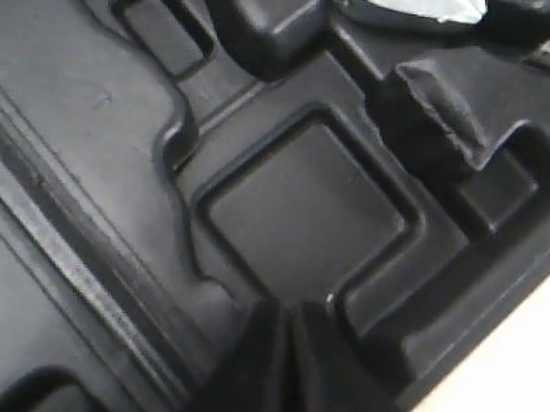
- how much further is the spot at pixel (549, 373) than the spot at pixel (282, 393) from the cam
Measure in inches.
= 3.0
